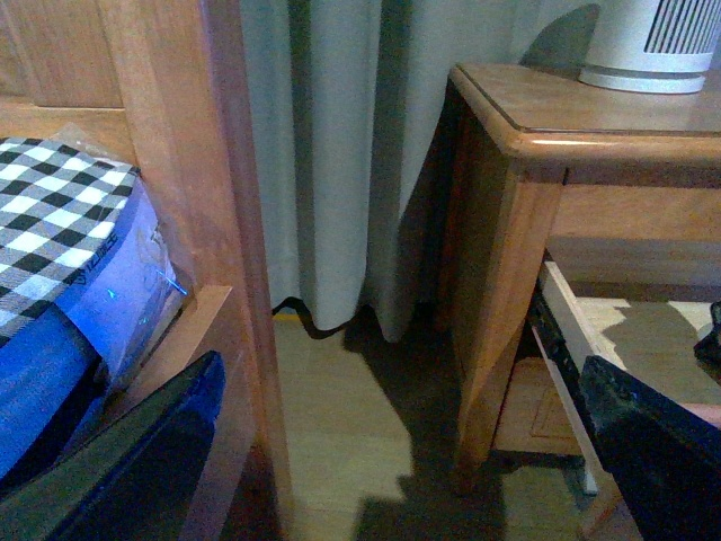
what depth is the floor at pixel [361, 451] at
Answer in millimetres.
I'd say 677 millimetres.

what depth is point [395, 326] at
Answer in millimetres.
I'd say 873 millimetres.

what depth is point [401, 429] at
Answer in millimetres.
I'd say 716 millimetres.

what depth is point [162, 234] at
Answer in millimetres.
I'd say 297 millimetres.

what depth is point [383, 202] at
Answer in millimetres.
I'd say 760 millimetres.

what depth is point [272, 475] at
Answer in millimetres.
I'd say 449 millimetres.

